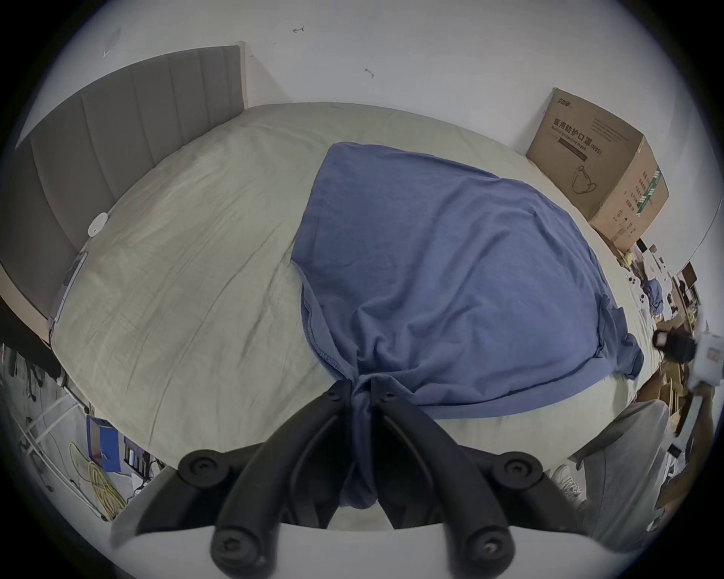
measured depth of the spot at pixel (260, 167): 29.9 centimetres.
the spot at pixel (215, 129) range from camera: 48.8 centimetres.
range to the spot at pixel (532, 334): 17.8 centimetres.
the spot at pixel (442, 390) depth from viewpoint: 13.7 centimetres.
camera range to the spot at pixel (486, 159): 49.3 centimetres.
